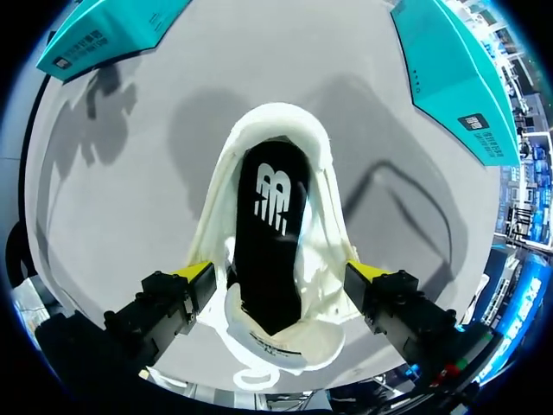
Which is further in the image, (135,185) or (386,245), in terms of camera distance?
(386,245)

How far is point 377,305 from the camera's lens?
64 millimetres

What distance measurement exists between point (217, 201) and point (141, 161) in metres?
0.152

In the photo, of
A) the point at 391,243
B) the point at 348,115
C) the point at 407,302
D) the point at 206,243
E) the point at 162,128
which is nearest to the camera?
the point at 407,302

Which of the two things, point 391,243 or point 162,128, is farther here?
point 391,243

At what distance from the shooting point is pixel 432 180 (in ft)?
0.721

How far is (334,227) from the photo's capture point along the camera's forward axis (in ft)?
0.384

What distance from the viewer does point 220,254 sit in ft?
0.395

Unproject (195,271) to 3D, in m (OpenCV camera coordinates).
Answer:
(-0.045, 0.039, 0.085)

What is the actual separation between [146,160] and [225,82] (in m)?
0.131

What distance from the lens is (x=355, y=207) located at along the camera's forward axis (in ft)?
0.674

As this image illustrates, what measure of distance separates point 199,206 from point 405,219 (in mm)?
270

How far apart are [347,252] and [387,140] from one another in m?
0.177

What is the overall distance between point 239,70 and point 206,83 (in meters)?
0.042

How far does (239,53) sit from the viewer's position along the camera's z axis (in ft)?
0.569

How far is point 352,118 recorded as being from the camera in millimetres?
197

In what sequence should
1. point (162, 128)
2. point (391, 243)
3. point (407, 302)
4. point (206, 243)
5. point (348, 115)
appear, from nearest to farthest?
point (407, 302) → point (206, 243) → point (162, 128) → point (348, 115) → point (391, 243)

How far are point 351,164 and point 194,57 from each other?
0.245 metres

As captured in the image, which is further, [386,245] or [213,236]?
[386,245]

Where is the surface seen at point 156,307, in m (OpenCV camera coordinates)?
(-0.047, 0.041, 0.049)

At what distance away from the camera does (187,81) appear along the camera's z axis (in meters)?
0.169

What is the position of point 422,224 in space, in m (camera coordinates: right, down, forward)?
(0.222, 0.039, 0.223)

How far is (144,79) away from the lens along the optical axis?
15.9cm
